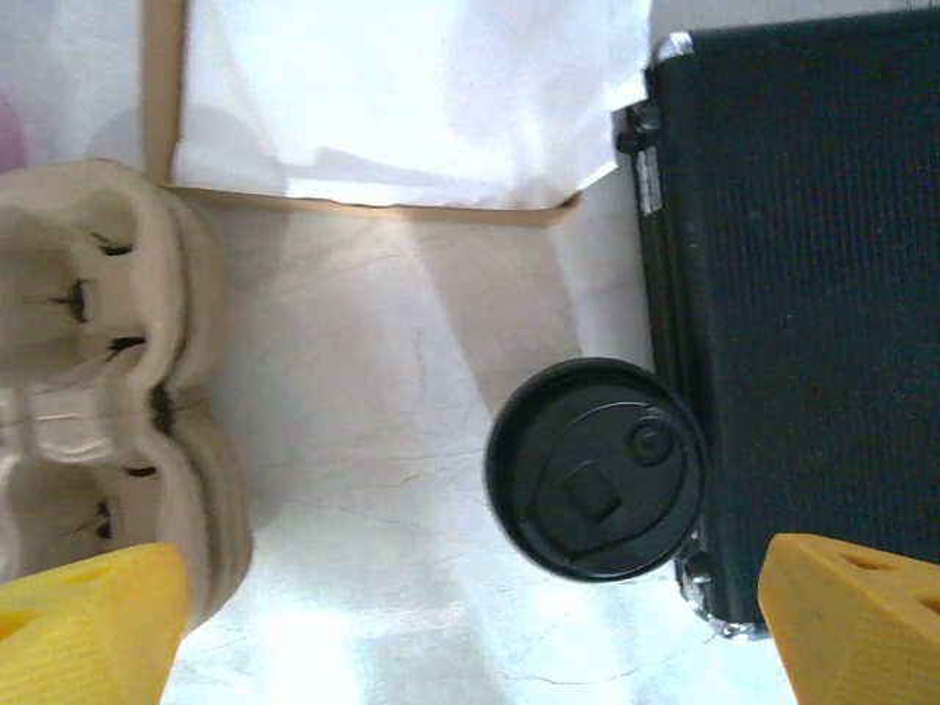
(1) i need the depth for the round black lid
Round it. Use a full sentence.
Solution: In this image, the depth of the round black lid is roughly 22 cm.
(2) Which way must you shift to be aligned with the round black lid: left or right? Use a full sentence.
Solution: The round black lid is positioned to the gripper's right.
